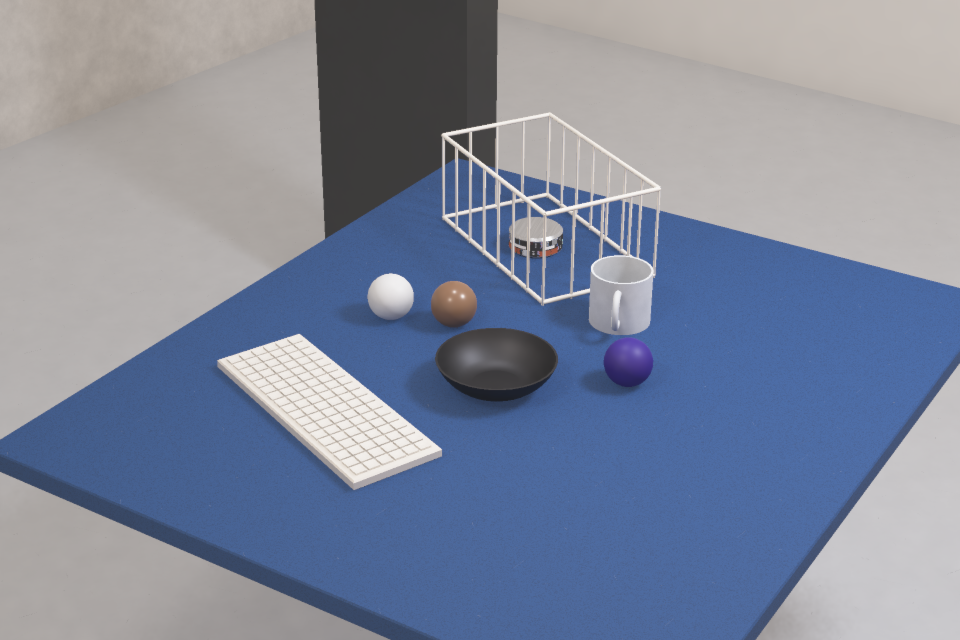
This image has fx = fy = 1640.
By my estimate, the mug at pixel (620,295) is 2.30 m from the camera.
From the viewpoint of this photo, the ball at pixel (453,304) is 2.32 m away.
The actual distance between the mug at pixel (620,295) and the ball at pixel (453,304) is close to 0.24 m.
From the lens, the point at (618,328) is about 2.32 m away.
Between the point at (460,621) and the point at (637,322), the lens is nearest to the point at (460,621).
The point at (250,377) is at a depth of 2.20 m.
Of the point at (394,437) and the point at (923,611), the lower depth value goes to the point at (394,437).
The camera sees the point at (735,497) at a depth of 2.00 m.
